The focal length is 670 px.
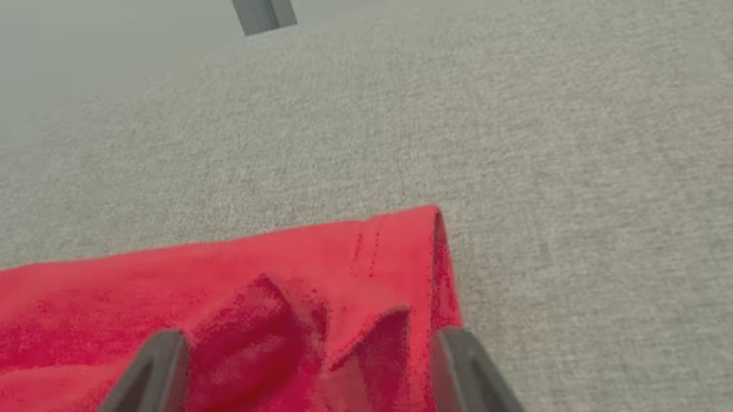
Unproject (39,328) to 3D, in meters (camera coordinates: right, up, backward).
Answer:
(-0.078, -0.029, -0.149)

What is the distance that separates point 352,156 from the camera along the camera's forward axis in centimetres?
21.9

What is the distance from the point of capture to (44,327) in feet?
0.491

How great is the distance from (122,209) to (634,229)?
159 millimetres

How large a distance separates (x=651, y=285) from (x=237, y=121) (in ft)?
0.533

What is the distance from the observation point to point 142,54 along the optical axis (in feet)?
2.298

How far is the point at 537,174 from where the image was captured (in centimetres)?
19.2

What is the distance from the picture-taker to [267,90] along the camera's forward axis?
0.277 meters

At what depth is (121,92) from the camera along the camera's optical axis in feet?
1.070

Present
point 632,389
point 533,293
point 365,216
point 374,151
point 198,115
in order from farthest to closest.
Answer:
point 198,115
point 374,151
point 365,216
point 533,293
point 632,389

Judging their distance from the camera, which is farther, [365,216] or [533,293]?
[365,216]

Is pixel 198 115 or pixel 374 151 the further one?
pixel 198 115

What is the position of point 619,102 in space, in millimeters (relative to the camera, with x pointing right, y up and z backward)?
(74, 30, -212)

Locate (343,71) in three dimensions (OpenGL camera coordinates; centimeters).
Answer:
(-1.0, 5.3, -27.5)

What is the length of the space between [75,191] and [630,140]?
0.189 meters

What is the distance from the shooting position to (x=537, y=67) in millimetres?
240

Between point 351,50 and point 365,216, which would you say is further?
point 351,50

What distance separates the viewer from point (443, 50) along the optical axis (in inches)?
10.56

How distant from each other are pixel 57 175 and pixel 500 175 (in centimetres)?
17.5

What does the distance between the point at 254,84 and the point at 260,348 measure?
19.0 cm

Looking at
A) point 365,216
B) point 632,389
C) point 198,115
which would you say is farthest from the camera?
point 198,115

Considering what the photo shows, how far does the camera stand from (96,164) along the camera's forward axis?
26.0cm
